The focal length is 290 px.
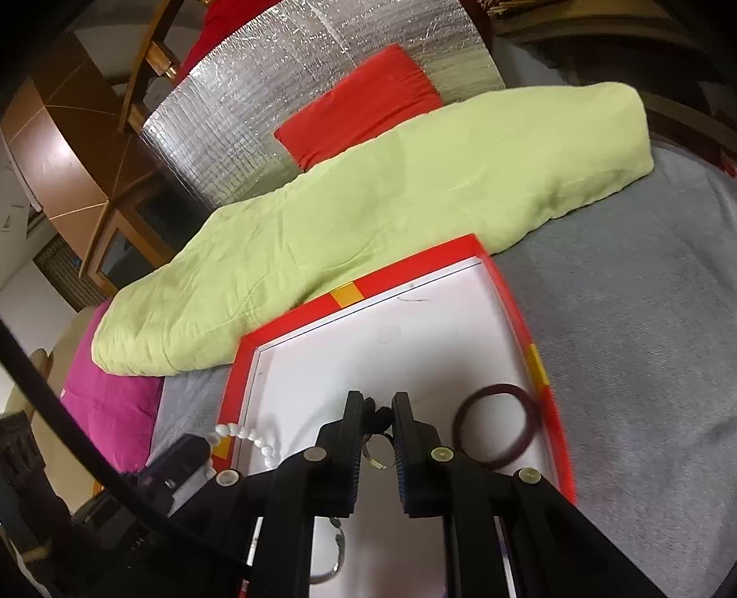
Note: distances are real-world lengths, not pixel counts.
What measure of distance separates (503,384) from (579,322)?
7.0 centimetres

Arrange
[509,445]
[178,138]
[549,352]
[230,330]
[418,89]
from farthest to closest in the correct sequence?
[178,138], [418,89], [230,330], [549,352], [509,445]

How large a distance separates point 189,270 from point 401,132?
39.1 centimetres

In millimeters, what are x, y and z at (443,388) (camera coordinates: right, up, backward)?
(47, -56, -169)

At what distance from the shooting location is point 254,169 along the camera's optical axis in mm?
774

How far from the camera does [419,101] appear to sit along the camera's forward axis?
1.759ft

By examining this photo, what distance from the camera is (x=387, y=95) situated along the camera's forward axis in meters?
0.550

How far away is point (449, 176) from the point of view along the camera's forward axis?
238 millimetres

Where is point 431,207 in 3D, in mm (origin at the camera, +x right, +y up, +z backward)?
(55, 82, -242)

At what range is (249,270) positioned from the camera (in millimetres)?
283

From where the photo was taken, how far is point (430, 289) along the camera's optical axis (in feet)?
0.770

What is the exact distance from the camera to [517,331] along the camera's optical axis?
15.5cm

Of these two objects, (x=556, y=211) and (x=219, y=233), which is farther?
(x=219, y=233)

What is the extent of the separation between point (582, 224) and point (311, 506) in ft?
0.918

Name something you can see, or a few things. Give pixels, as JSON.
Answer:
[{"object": "dark red bangle", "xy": [497, 432]}]

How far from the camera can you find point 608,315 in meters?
0.140

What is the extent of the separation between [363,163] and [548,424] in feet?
0.976

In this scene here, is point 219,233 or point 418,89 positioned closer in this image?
point 219,233
